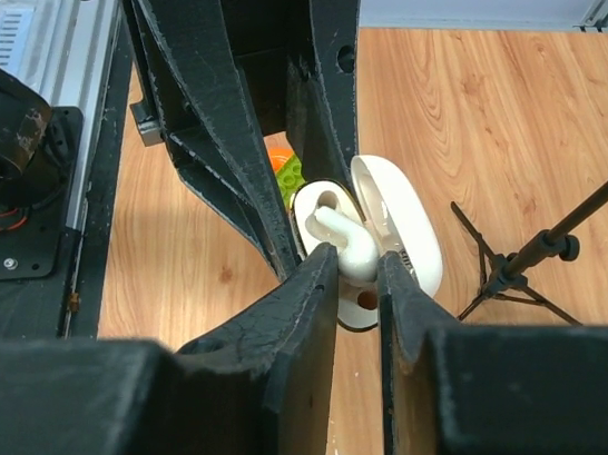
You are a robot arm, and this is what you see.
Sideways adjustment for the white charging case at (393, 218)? right: 1.1cm
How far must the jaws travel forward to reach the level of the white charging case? 0.6cm
